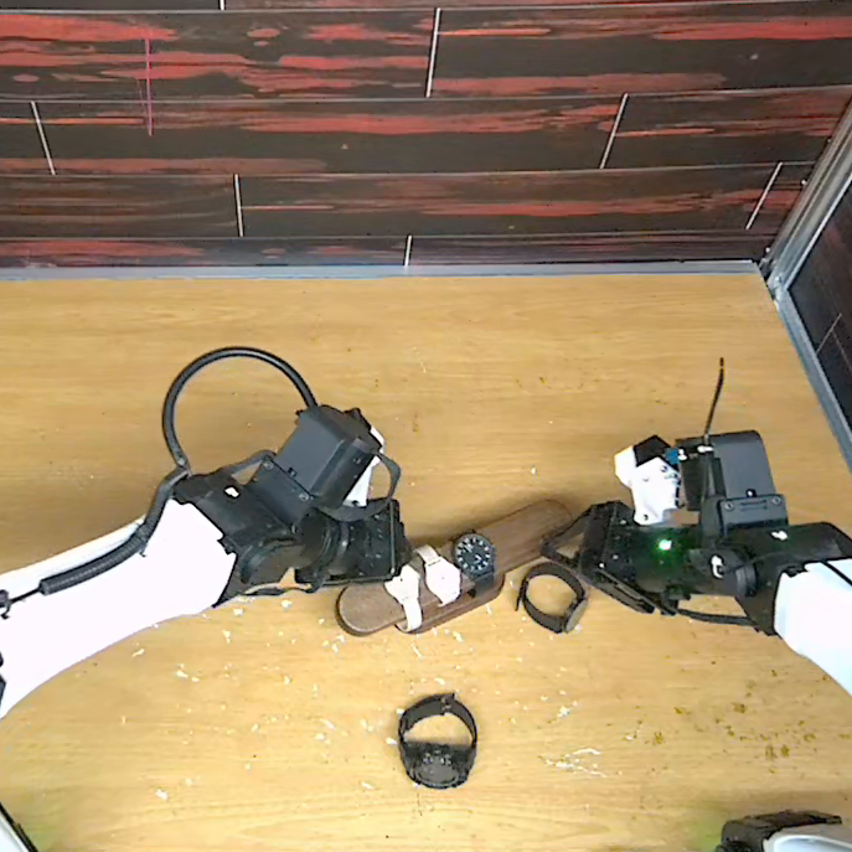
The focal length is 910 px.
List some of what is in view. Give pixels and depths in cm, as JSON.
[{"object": "black watch by stand", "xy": [523, 599], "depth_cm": 92.4}]
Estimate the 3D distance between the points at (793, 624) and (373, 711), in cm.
40.5
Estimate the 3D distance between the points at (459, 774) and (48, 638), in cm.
47.2
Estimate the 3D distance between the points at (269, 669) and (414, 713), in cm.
14.7
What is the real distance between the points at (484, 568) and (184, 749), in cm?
32.8
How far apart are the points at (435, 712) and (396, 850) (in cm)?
12.3
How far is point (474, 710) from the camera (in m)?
0.857
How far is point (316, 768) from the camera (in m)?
0.837
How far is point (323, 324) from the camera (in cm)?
117.5
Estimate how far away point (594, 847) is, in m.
0.794
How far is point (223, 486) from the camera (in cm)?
63.2
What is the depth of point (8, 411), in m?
1.094
